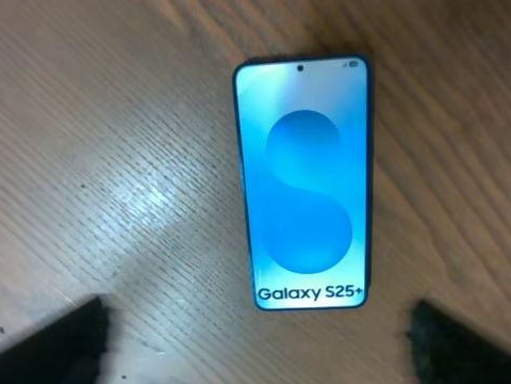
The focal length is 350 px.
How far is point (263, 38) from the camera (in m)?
0.19
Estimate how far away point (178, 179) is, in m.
0.21
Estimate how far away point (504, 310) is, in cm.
23.6
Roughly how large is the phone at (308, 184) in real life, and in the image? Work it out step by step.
Actual size ≈ 15.4 cm
Endpoints: (301, 59), (316, 307)
Size in the image = √((316 − 301)² + (307 − 59)²) = 248 px
